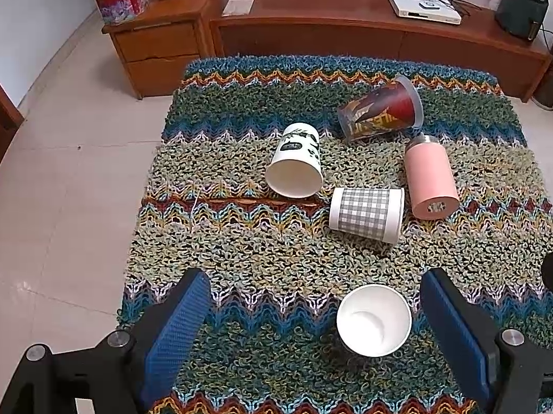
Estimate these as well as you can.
Does the width of the white panda-print cup @ column 294, row 172 exceed 90 millimeters?
Answer: no
Taking the pink tumbler as the fixed target, in which direction, right or left, must the white panda-print cup @ column 294, row 172 travel within the frame?
Answer: right
Is the width of the white patterned cup @ column 367, row 212 small enough for fingers that open to 120 millimeters?
Answer: yes
which direction does the white patterned cup @ column 367, row 212 have to move sideways to be centered in the pic?
Answer: left
